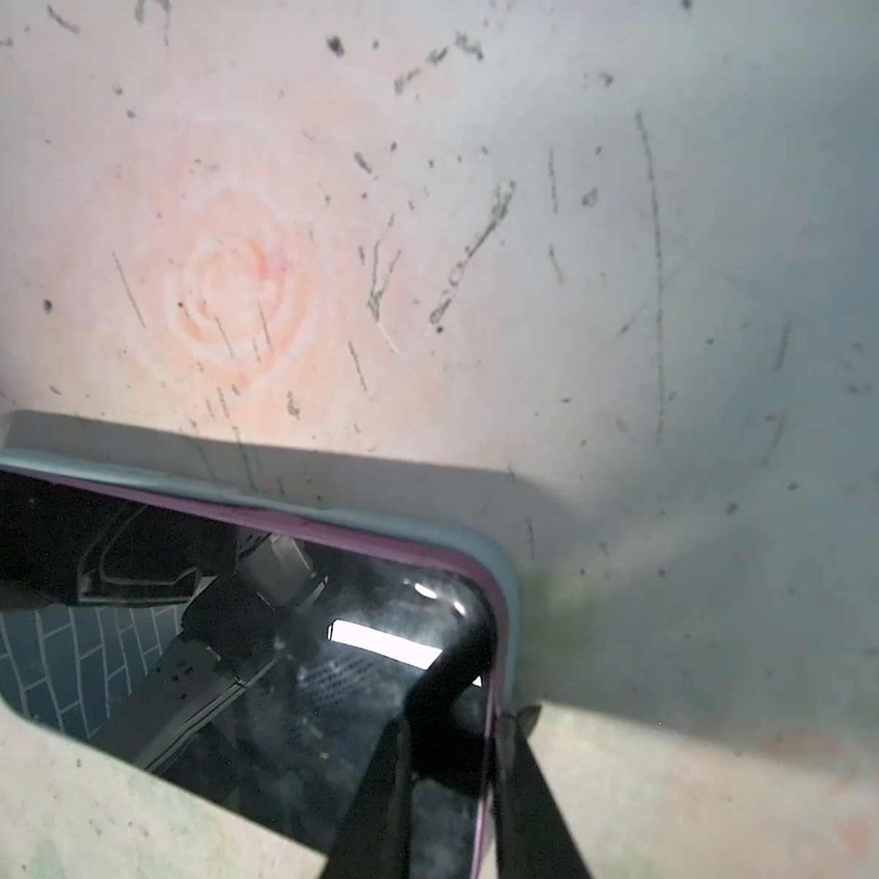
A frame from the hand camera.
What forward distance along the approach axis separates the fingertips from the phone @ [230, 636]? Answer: Around 30 mm to go.
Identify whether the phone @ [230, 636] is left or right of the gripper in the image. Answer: Easy: left.
